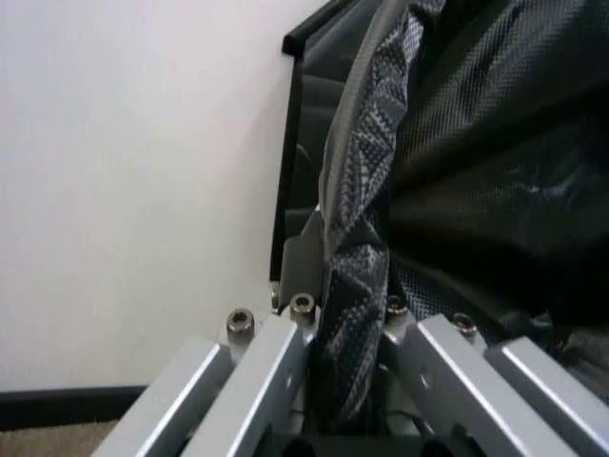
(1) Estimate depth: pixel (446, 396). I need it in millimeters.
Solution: 72mm
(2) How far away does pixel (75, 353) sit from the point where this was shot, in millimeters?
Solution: 444mm
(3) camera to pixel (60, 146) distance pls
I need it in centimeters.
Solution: 35.9cm
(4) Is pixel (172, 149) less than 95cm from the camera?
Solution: Yep
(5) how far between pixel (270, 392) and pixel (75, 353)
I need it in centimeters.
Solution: 50.7cm
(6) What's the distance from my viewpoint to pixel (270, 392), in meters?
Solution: 0.069m
